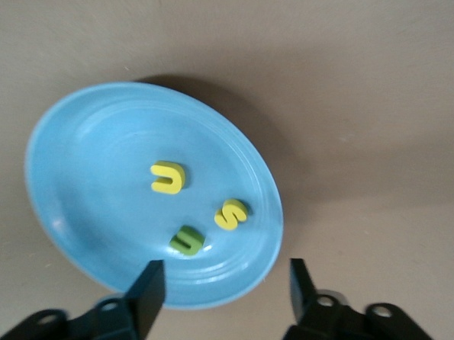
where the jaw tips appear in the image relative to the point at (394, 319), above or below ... above
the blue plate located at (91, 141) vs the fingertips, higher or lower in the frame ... higher
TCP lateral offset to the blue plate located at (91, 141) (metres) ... left by 0.106
